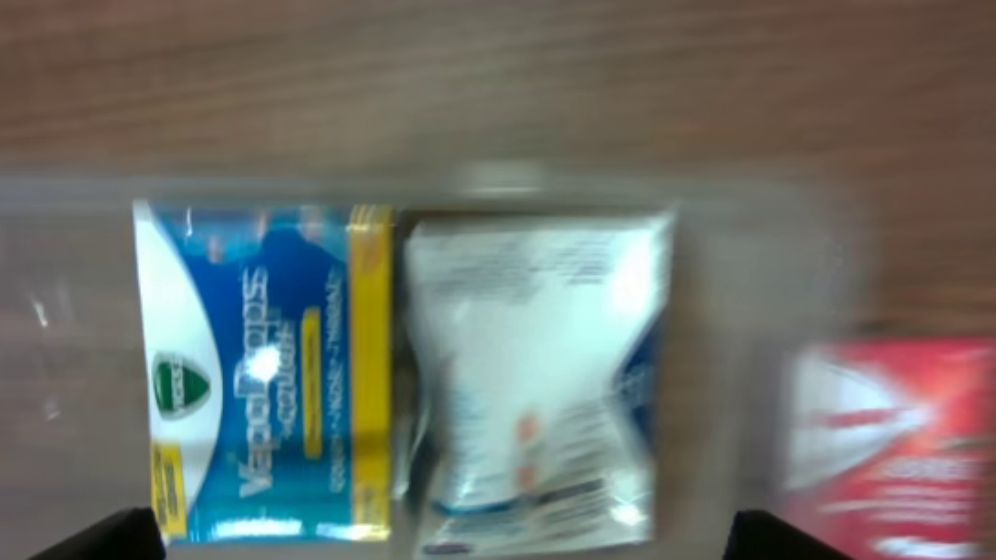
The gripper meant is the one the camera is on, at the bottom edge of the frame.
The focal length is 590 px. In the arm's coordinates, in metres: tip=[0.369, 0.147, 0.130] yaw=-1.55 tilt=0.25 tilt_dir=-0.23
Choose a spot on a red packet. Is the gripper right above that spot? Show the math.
Red packet: at (891, 440)
Spot straight below the gripper: (416, 368)
Gap right in the picture ≈ 0.167 m
Gap up in the picture ≈ -0.025 m
Picture right, in the arm's axes = (cos(yaw), sin(yaw)) = (cos(-1.55), sin(-1.55)) = (0.021, -1.000)
Picture up, in the arm's axes = (-sin(yaw), cos(yaw)) = (1.000, 0.021)
Move = gap right · picture right + gap up · picture up = 0.167 · (0.021, -1.000) + (-0.025) · (1.000, 0.021) = (-0.021, -0.168) m
Target = tip + move = (0.369, 0.147) + (-0.021, -0.168) = (0.348, -0.021) m
Distance to move = √((-0.021)² + (-0.168)²) = 0.169 m
Lined up (within 0.02 m)? 0.169 ≥ 0.02, so no
